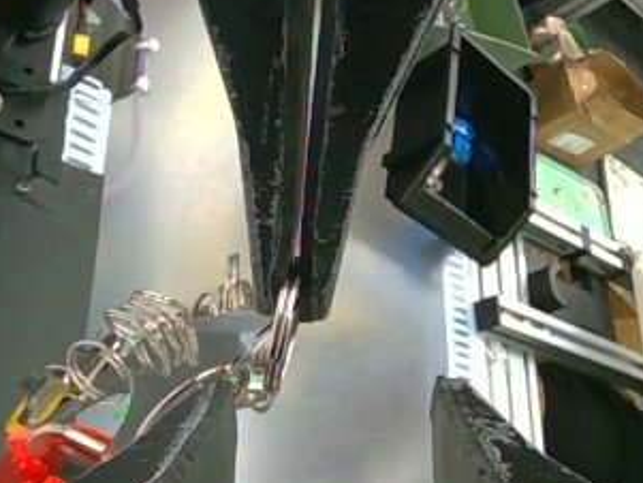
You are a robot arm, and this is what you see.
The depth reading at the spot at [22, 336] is 53.1 cm.
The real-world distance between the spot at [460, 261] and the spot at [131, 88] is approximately 35.1 cm.
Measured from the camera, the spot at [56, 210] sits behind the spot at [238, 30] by 45.2 cm.
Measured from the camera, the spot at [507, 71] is 87.1 cm away.
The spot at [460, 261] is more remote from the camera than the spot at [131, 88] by 20.0 cm.
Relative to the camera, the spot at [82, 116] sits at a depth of 61.8 cm.
